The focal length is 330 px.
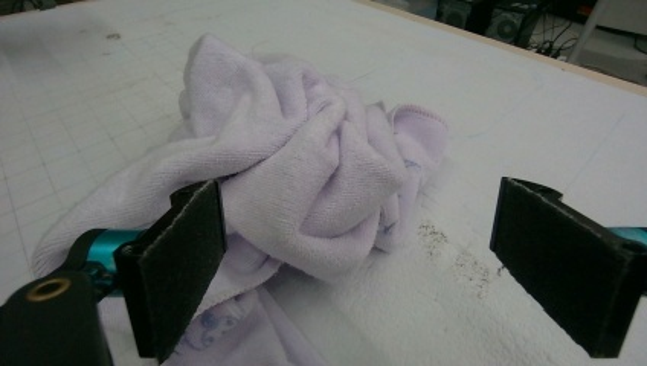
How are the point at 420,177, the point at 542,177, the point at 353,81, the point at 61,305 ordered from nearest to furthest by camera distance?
1. the point at 61,305
2. the point at 420,177
3. the point at 542,177
4. the point at 353,81

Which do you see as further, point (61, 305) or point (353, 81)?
point (353, 81)

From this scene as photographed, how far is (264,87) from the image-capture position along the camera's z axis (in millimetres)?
146

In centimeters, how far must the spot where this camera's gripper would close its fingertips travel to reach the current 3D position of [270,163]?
3.3

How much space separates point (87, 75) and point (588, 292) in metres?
0.435

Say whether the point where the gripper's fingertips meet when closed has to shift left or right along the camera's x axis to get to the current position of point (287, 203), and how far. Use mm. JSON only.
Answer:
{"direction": "left", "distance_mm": 21}

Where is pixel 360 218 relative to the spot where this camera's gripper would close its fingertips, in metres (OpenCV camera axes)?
(0.006, 0.008, 0.017)

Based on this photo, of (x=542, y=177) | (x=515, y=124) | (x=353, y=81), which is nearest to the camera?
(x=542, y=177)

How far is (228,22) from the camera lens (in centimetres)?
45.9

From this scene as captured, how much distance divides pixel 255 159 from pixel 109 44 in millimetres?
401

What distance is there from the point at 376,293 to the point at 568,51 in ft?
7.131

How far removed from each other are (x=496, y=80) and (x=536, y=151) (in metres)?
0.116

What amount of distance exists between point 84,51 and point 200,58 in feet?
1.127

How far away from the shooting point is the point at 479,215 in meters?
0.209

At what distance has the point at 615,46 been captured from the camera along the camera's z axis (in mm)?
1678

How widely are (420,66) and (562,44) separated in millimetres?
1965

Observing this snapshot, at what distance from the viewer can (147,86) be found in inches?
12.96

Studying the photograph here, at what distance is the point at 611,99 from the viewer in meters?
0.310

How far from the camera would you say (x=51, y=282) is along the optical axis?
0.057 metres

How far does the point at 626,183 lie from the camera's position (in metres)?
0.230

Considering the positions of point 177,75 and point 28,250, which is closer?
point 28,250

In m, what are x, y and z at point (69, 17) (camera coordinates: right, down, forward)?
(-0.367, -0.239, 0.476)

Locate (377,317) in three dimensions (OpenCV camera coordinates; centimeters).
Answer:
(2.7, 6.7, 16.3)

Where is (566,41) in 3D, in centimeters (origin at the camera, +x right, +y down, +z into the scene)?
(132.5, -76.5, 178.7)

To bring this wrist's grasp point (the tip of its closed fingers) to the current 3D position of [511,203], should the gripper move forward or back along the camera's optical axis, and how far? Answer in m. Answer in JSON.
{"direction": "back", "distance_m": 0.022}

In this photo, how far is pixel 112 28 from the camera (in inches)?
17.58

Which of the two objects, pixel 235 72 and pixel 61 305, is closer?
pixel 61 305
